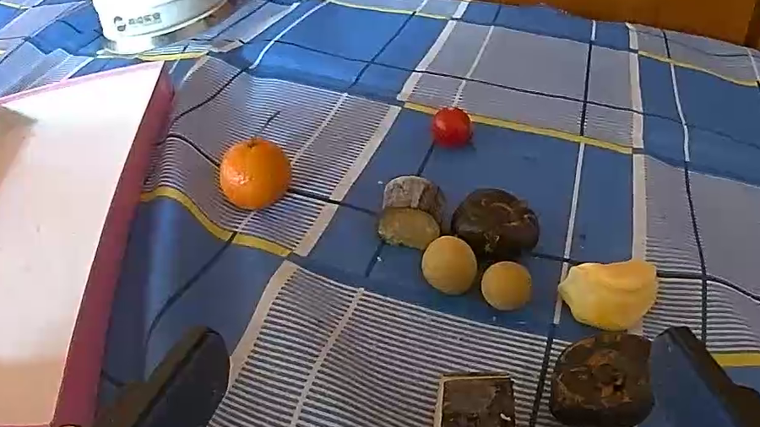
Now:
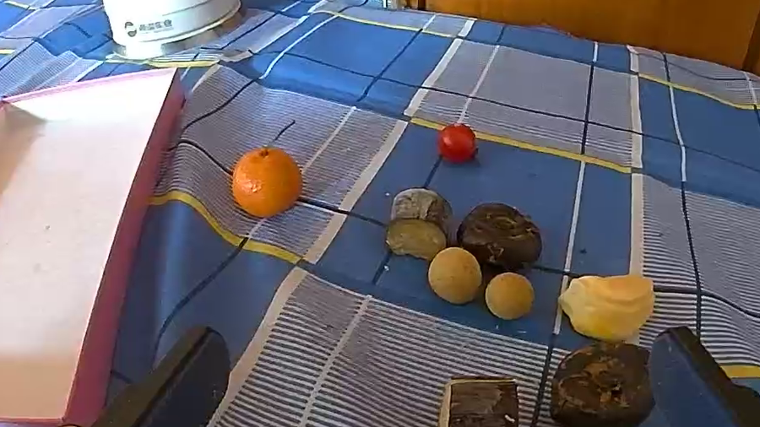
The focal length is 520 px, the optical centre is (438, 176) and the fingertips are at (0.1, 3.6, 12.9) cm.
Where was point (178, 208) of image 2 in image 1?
[166, 203]
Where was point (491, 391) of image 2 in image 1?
[486, 389]
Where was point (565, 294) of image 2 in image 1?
[564, 283]
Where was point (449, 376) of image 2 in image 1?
[444, 371]
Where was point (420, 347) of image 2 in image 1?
[415, 341]
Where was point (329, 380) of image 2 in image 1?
[321, 378]
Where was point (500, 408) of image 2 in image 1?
[495, 407]
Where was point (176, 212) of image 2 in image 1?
[164, 208]
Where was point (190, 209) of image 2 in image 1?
[178, 205]
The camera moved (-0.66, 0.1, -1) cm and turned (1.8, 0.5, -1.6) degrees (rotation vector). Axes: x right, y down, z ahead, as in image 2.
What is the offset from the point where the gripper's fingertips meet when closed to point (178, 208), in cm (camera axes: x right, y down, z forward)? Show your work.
Same point in image 1: (166, 203)
Lens distortion: too large to triangulate
Depth ≈ 26.1 cm
Right of the camera ≈ -14.3 cm
Down from the camera ≈ 1.7 cm
Offset = (right, down, depth) − fingertips = (-14.3, 1.7, 26.1) − (0.1, 3.6, 12.9) = (-14.4, -1.9, 13.2) cm
Between the fingers? no
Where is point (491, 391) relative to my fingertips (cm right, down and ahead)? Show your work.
Same point in image 1: (486, 389)
Lens distortion: too large to triangulate
Depth ≈ 17.8 cm
Right of the camera ≈ 2.0 cm
Down from the camera ≈ 7.9 cm
Offset = (right, down, depth) − fingertips = (2.0, 7.9, 17.8) − (0.1, 3.6, 12.9) = (1.9, 4.3, 4.9) cm
Between the fingers? no
